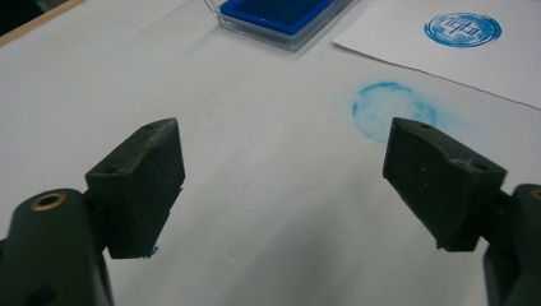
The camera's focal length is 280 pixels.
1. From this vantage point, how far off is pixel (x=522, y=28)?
About 183 mm.
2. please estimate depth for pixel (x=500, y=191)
About 69 mm.
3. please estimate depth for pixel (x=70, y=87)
About 237 mm.
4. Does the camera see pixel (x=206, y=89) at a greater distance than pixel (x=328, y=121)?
Yes.
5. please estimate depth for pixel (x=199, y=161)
About 166 mm.
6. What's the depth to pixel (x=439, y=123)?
About 153 mm.
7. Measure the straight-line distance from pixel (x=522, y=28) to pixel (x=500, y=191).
About 183 mm.
